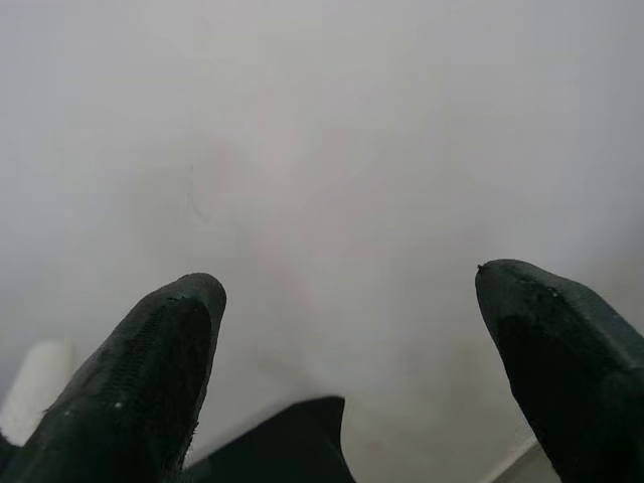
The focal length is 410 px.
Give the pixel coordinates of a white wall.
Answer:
(332, 151)

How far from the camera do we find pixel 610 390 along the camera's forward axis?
0.06 metres

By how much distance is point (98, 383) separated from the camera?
61 millimetres

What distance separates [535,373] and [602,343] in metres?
0.02

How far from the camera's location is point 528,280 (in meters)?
0.08

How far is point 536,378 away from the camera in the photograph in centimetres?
7.7

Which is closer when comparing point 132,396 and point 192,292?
point 132,396

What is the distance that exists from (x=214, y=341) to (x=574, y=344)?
7.1 centimetres

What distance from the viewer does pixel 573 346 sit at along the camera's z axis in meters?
0.07

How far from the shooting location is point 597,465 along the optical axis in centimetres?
6.4

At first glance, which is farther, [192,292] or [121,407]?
[192,292]

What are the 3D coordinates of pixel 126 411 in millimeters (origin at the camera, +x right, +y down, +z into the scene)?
(-29, 24, 59)

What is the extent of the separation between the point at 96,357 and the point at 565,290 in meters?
0.08

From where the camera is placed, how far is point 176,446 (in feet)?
0.24

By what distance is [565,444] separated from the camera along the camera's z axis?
7.0 centimetres

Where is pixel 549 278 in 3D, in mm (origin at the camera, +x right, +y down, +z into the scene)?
(42, 7, 78)

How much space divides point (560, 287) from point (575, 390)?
0.02m
